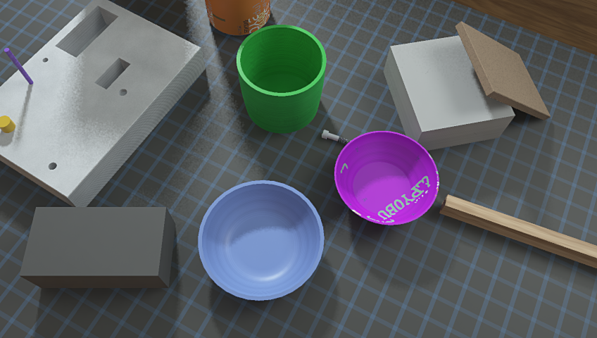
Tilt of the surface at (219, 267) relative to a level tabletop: 51 deg
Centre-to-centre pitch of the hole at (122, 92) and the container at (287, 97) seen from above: 5.6 inches
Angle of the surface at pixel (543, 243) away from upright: 1 deg
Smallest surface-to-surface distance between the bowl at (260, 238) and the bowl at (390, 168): 0.9 inches
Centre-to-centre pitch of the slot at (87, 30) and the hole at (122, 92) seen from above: 3.3 inches
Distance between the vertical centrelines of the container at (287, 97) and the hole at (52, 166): 8.2 inches
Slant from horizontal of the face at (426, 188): 54 deg
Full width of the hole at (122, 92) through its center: 0.3 inches
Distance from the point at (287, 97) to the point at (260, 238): 4.7 inches
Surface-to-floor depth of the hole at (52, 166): 0.3 inches
